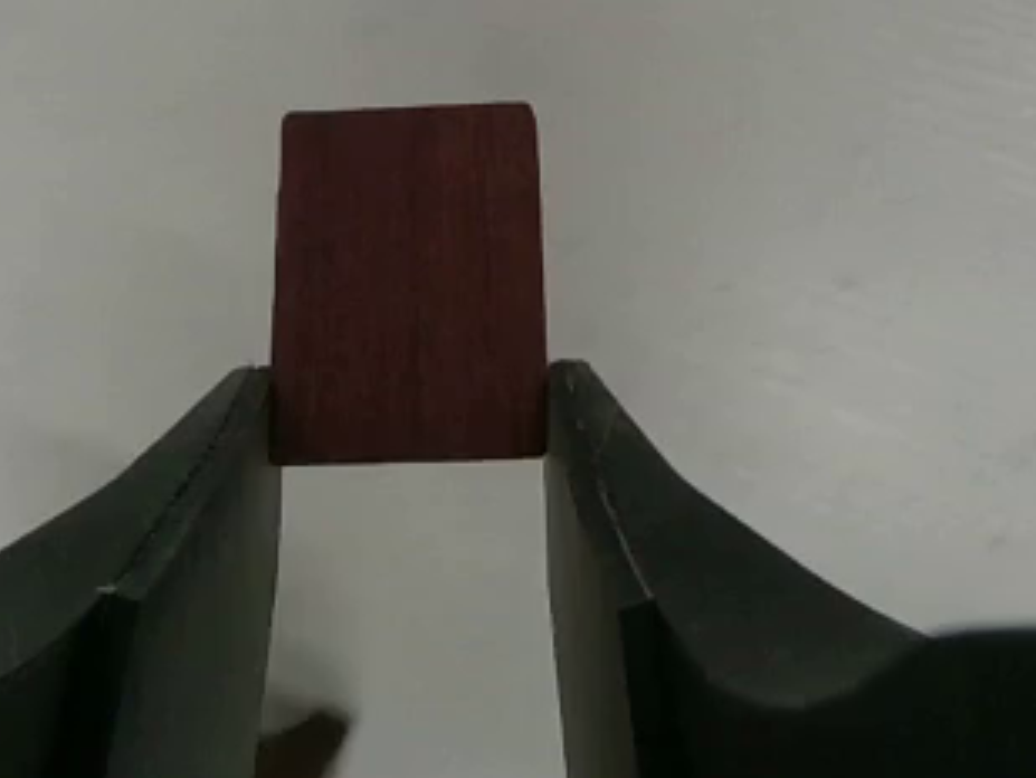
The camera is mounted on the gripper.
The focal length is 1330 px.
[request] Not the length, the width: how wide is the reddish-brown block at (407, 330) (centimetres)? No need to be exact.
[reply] 3 centimetres
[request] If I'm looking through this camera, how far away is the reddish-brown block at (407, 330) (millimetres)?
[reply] 143 millimetres
